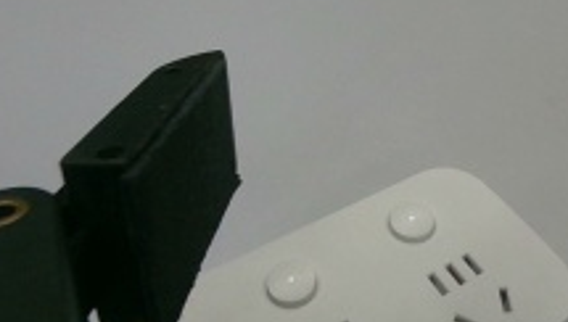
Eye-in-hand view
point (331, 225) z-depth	186 mm.
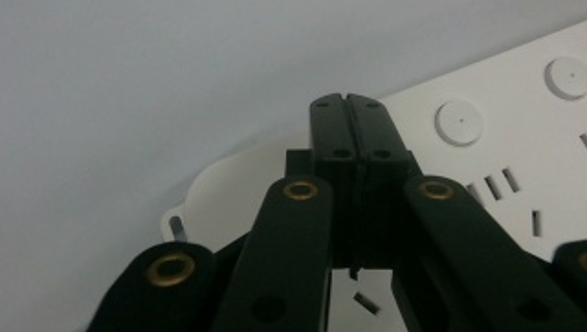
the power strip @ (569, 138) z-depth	124 mm.
